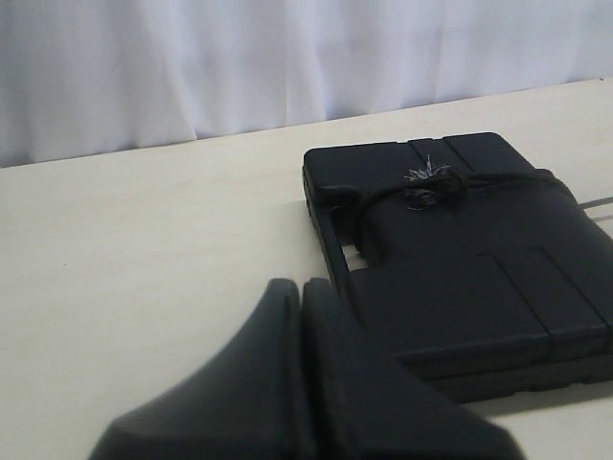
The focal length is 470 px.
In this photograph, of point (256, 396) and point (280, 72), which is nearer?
point (256, 396)

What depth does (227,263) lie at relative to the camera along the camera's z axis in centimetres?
44.7

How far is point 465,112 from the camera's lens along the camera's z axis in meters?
0.74

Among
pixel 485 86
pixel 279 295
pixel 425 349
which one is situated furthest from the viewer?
pixel 485 86

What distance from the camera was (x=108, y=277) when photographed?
43.7 cm

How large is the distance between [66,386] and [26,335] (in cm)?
7.3

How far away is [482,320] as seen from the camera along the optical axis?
0.29 meters

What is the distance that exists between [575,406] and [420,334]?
118 millimetres

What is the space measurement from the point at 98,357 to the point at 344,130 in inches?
18.45

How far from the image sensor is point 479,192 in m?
0.42

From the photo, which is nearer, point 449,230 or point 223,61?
point 449,230

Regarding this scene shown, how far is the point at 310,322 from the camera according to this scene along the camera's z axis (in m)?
0.09

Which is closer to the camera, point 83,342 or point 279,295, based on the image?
point 279,295

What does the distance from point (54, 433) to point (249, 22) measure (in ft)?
1.68

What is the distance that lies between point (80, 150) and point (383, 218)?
46.4cm

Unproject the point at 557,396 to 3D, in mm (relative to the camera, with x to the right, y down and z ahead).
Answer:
(167, 124, 315)

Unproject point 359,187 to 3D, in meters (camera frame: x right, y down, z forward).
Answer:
(0.050, -0.020, 0.428)

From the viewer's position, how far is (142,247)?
474 mm

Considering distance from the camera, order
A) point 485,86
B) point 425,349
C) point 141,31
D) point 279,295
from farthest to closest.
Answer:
point 485,86 > point 141,31 > point 425,349 > point 279,295

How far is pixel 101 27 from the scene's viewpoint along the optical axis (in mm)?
572

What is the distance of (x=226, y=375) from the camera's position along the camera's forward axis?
0.07 meters

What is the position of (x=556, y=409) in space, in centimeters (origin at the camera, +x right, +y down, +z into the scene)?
(16.2, 12.9, 30.6)

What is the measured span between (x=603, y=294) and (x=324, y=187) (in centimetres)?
22.8
